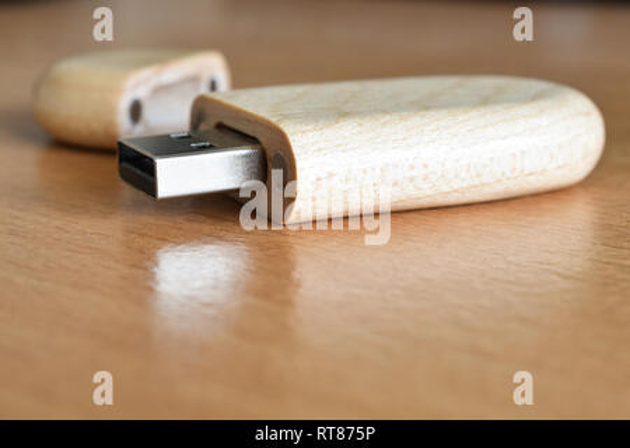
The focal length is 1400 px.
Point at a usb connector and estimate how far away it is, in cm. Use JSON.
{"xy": [191, 163], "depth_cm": 16.1}
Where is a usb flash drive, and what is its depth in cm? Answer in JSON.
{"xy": [375, 143], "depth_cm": 16.3}
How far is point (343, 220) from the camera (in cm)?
16.4
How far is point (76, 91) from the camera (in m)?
0.21
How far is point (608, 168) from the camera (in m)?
0.19
